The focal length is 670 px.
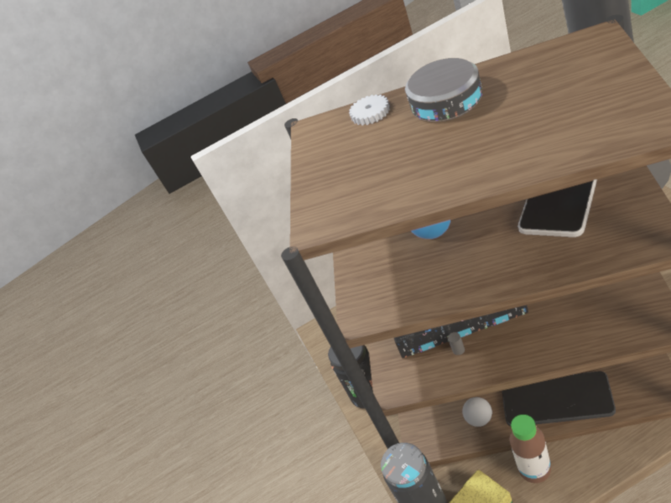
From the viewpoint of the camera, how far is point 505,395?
3.354 ft

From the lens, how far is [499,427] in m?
0.997

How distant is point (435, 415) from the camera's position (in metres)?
1.047

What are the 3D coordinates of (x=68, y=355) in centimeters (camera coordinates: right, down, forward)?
(-103.2, 40.3, 259.2)

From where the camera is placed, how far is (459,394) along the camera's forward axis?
34.67 inches

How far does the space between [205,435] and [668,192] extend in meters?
1.510

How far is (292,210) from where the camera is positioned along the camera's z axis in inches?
29.32

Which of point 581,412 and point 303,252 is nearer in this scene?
point 303,252

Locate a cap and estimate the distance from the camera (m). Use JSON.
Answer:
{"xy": [456, 344], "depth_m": 0.903}

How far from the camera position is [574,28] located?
2.898 ft

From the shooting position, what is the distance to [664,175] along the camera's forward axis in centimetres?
101.9

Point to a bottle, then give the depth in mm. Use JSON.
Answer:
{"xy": [529, 449], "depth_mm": 881}

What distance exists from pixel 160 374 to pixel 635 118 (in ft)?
6.576

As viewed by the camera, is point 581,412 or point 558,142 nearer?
point 558,142

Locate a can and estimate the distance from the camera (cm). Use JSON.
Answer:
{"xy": [444, 90], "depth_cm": 74.8}

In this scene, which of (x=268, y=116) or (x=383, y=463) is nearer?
(x=383, y=463)

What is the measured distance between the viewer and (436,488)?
0.905 metres

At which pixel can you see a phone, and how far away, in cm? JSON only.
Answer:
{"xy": [561, 399], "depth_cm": 98.8}

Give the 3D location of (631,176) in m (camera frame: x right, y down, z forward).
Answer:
(0.366, -0.093, 0.829)

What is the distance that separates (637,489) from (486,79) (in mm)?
1214

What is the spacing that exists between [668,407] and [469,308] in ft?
1.261
